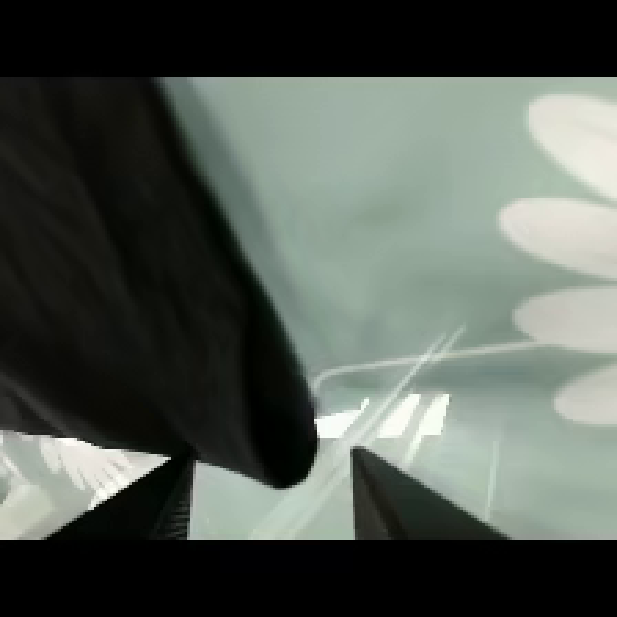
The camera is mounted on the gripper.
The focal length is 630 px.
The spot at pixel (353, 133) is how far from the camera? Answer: Looks like 143 mm.
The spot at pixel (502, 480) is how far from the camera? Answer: Looks like 180 mm.
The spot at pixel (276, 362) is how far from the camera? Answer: Looks like 208 mm.
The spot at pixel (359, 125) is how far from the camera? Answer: Looks like 141 mm.
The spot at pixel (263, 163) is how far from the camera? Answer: Looks like 166 mm.
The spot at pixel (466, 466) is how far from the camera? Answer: Looks like 186 mm.
